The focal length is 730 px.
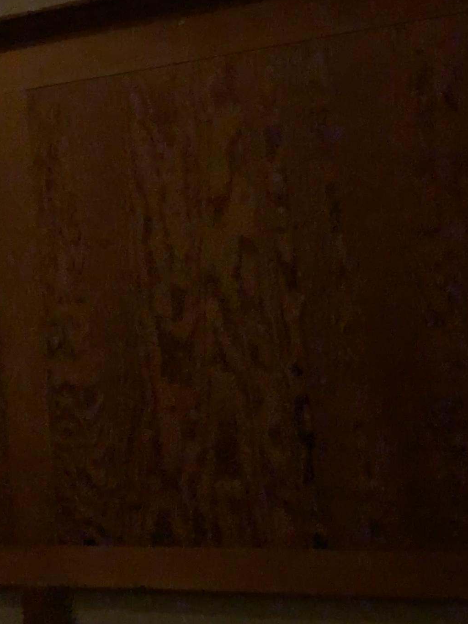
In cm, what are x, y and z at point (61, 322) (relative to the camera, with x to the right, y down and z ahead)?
(-42, 2, 176)

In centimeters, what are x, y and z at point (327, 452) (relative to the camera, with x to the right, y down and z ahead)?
(20, 31, 159)

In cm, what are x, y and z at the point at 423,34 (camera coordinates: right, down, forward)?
(39, -58, 154)

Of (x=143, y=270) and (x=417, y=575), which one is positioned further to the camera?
(x=143, y=270)

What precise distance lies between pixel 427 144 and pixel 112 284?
0.77 metres

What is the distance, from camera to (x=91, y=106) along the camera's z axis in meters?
1.74

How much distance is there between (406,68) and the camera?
1545mm

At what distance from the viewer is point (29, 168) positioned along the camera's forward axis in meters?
1.77

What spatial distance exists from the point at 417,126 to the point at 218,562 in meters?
1.05

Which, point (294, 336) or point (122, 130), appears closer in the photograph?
point (294, 336)

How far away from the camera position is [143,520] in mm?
1707

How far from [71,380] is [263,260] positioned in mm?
549

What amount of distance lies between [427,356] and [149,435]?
65 cm

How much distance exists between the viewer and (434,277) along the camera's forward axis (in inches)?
60.4

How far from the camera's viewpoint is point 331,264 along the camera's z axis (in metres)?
1.59

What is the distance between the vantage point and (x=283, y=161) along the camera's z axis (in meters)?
1.62

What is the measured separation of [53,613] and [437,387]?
3.54 feet

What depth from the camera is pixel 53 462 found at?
5.78 feet

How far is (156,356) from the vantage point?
5.56ft

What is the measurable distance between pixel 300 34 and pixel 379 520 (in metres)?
1.07
